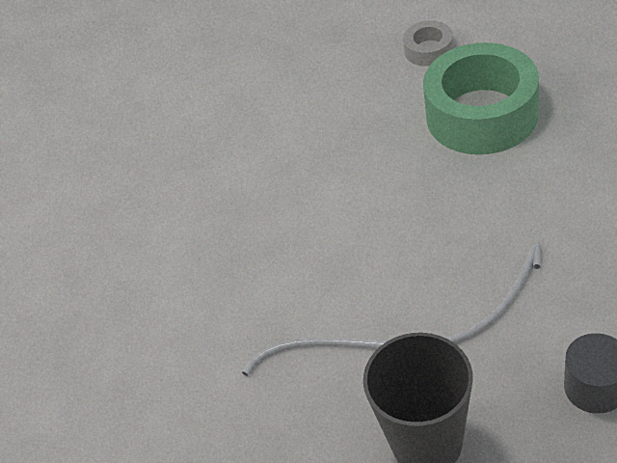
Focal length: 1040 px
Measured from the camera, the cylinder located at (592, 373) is 79.6 centimeters away.
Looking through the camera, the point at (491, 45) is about 105.1 centimeters away.
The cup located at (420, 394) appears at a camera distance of 82.2 centimeters.
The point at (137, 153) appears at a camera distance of 110.0 centimeters.
